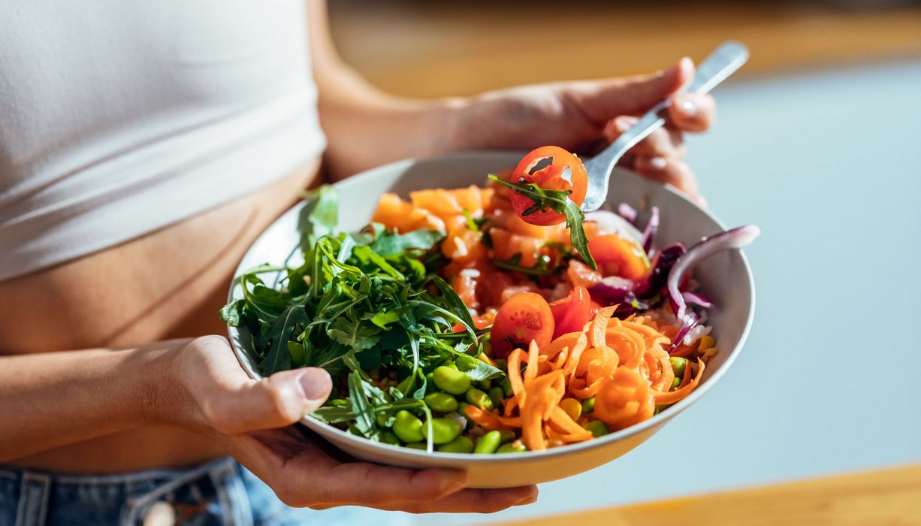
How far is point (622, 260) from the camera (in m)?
0.569
